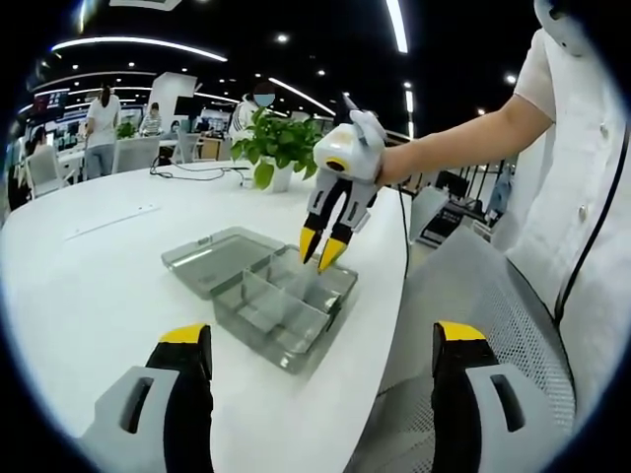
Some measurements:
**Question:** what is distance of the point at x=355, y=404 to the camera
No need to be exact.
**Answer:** Around 15 cm.

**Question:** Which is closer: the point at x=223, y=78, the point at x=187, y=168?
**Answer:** The point at x=187, y=168.

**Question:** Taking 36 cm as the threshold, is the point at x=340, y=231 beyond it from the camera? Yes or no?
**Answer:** No.

